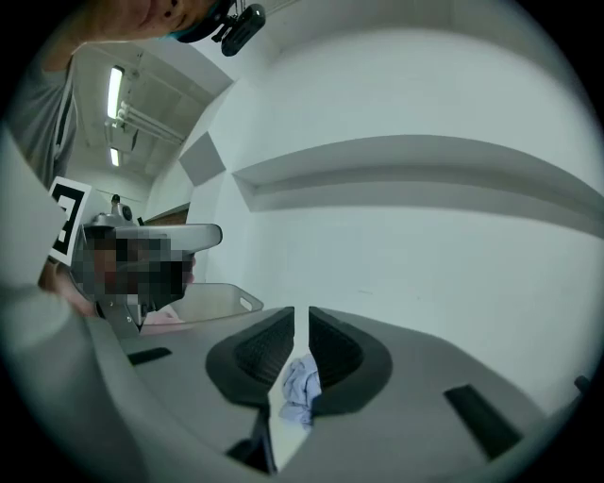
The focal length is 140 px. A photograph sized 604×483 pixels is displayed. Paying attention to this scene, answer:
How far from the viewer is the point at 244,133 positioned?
606mm

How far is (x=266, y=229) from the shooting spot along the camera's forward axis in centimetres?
64.3

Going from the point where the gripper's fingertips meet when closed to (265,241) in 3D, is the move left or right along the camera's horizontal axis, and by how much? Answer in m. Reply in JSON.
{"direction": "left", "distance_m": 0.157}

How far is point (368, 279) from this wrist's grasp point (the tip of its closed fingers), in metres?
0.391

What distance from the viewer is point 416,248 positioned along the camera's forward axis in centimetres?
36.3

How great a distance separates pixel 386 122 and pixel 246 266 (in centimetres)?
78.5

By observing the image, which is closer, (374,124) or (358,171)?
(374,124)

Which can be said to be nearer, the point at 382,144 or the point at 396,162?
the point at 382,144

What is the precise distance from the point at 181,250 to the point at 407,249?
1.668 ft

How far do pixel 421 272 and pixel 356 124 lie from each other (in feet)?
1.569

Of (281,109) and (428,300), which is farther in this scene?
(281,109)

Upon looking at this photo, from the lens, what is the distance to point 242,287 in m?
0.673

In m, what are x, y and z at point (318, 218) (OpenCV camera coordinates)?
(0.063, -0.082, 0.529)

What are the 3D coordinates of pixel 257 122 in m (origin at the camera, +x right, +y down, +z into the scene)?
(-0.224, -0.594, 0.580)

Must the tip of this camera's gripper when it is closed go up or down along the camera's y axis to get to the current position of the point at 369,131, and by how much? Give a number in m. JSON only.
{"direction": "up", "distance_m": 0.353}

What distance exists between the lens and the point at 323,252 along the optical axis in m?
0.505

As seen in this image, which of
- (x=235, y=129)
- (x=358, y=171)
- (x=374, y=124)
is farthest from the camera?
(x=235, y=129)

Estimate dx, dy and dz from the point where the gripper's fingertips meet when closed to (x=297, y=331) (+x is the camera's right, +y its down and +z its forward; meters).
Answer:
(-0.008, 0.308, 0.398)

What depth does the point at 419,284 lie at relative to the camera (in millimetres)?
346

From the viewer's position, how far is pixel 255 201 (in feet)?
2.326

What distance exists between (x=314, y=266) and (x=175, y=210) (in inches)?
65.21

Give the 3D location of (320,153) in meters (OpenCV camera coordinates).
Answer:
(0.061, -0.283, 0.420)

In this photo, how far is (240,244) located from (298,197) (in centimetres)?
35.9

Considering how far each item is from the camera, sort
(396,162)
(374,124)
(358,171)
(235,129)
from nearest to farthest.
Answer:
1. (374,124)
2. (396,162)
3. (358,171)
4. (235,129)

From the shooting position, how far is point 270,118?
533 millimetres

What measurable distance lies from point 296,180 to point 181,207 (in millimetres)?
1192

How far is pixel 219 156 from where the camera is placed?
528 millimetres
